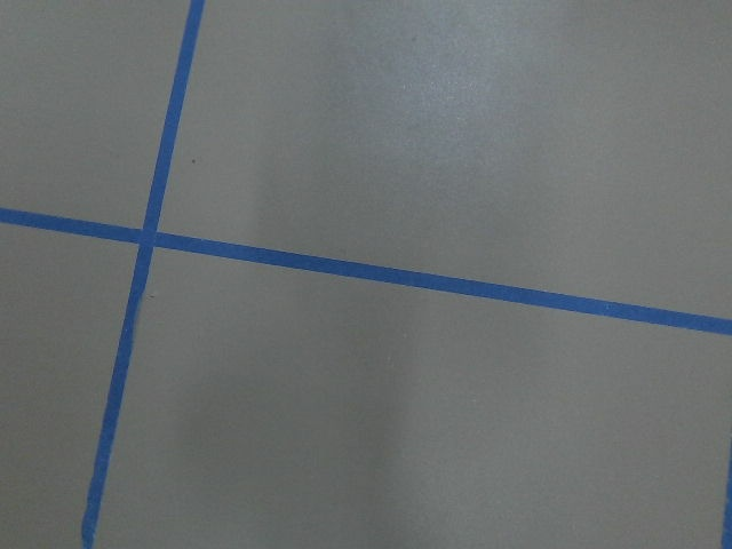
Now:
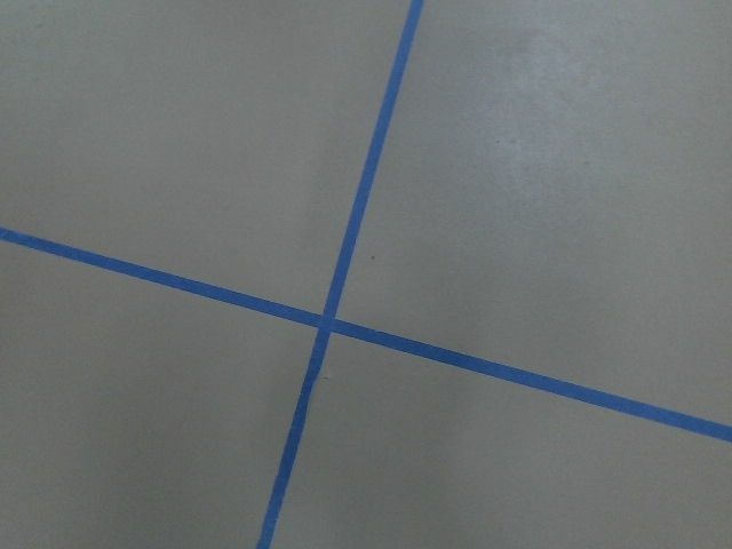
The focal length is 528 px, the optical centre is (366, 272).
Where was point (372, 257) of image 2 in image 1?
[192, 162]
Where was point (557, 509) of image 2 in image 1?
[404, 403]
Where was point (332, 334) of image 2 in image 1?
[155, 249]
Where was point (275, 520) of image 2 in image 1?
[107, 455]
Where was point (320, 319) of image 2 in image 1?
[140, 234]
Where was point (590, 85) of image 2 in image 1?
out of view
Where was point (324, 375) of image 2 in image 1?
[149, 294]
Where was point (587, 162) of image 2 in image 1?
[414, 42]
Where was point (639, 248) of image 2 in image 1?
[472, 127]
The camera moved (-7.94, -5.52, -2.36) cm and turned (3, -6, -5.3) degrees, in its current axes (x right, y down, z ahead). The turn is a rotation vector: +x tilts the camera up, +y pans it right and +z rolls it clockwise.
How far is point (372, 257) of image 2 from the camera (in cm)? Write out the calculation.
Same point in image 1: (192, 162)
Lens distortion: small
Without the rotation = (192, 162) rotated by (-3, 6, 5.3) degrees = (262, 181)
Shift in x = 262 - 372 = -110 px
Pixels from centre = 262 - 366 = -104 px
Depth = (focal length * move right - pixels from centre * move ahead) / shift = (528 * (-7.94) - (-104) * (-2.36)) / (-110) = (-4192.32 - 245.44) / (-110) = -4437.76 / (-110) = 40.3 cm
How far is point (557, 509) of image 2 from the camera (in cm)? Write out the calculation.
Same point in image 1: (404, 403)
Lens distortion: small
Without the rotation = (404, 403) rotated by (-3, 6, 5.3) degrees = (447, 440)
Shift in x = 447 - 557 = -110 px
Pixels from centre = 447 - 366 = 81 px
Depth = (focal length * move right - pixels from centre * move ahead) / shift = (528 * (-7.94) - 81 * (-2.36)) / (-110) = (-4192.32 - (-191.16)) / (-110) = -4001.16 / (-110) = 36.4 cm
